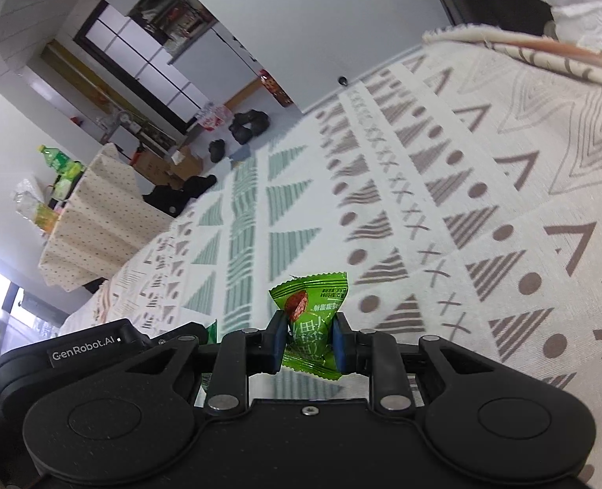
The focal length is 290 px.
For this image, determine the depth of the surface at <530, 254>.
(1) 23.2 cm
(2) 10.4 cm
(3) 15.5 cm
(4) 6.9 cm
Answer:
3
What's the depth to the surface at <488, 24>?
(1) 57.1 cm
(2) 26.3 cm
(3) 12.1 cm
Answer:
2
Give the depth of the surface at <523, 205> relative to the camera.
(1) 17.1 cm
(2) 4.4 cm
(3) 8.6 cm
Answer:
1
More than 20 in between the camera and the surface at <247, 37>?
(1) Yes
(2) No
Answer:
1
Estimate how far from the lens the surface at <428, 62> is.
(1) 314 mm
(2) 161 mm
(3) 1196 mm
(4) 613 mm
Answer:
1
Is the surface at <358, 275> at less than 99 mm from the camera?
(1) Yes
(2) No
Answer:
2
